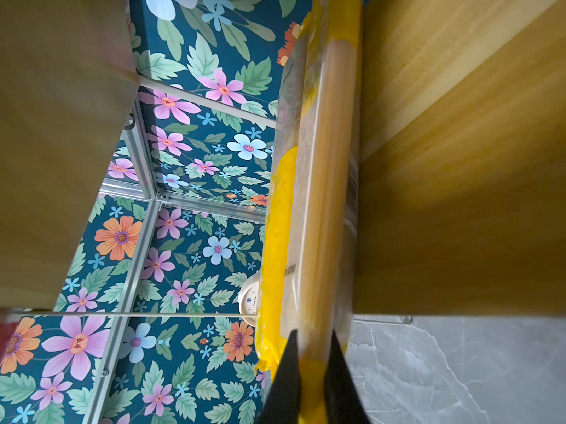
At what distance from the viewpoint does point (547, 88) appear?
5.7cm

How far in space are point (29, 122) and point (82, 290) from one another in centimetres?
72.0

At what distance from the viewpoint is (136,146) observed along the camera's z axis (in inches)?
20.45

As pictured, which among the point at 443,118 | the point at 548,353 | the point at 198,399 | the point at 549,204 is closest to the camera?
the point at 549,204

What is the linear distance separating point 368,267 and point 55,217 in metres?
0.19

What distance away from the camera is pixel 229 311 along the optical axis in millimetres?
793

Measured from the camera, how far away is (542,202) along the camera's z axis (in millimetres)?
55

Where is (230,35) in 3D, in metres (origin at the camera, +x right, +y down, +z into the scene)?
(-0.068, -0.220, 0.319)

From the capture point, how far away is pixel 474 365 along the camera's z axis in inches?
7.79

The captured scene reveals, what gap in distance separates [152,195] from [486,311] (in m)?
0.81

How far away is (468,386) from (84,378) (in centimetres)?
80.8

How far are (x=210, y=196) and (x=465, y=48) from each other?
0.78 metres

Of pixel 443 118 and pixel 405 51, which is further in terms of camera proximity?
pixel 405 51

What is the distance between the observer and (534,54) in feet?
0.20

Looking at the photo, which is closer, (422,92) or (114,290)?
(422,92)

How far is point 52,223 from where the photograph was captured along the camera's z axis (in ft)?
0.55

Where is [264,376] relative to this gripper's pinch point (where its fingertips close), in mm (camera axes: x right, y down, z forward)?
(-62, 422, 653)

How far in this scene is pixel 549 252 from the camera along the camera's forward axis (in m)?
0.05

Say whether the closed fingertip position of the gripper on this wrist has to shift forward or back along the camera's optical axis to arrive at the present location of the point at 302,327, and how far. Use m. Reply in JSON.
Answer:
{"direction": "back", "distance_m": 0.026}

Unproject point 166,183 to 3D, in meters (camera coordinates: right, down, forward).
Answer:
(-0.335, -0.081, 0.739)

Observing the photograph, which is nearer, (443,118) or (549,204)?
(549,204)

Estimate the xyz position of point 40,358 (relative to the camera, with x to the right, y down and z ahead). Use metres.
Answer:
(-0.550, 0.314, 0.631)

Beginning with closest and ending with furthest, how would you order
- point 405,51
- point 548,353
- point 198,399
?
point 405,51 → point 548,353 → point 198,399

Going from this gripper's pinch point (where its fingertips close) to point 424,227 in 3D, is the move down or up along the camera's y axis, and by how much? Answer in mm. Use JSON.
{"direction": "up", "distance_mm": 42}

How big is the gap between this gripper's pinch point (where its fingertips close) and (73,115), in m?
0.19

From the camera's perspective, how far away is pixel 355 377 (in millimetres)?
341

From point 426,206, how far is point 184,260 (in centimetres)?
80.1
